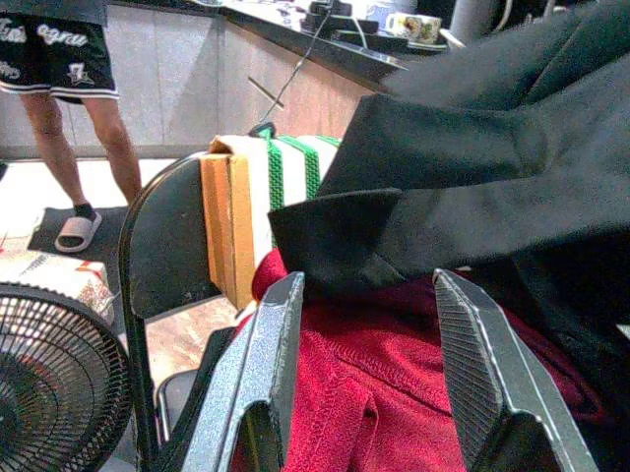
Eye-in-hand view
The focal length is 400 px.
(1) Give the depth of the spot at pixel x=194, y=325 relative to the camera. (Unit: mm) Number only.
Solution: 1180
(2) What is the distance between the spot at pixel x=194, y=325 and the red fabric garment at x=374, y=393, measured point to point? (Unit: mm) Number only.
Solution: 1110
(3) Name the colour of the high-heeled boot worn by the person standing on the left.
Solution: It's a light-coloured slide sandal, not a high-heeled boot.
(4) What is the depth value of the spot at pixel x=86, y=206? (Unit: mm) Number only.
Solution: 1409
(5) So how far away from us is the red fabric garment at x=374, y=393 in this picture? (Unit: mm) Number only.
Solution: 163
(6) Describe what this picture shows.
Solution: A gripper's two jaws are over red fabric with dark cloth beside it, in a cluttered room with a black fan, a chair, a counter and a person standing in shorts.
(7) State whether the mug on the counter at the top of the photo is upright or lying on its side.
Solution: Upright
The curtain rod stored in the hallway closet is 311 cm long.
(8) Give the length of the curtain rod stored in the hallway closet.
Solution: The curtain rod in the hallway closet is 311 cm long.
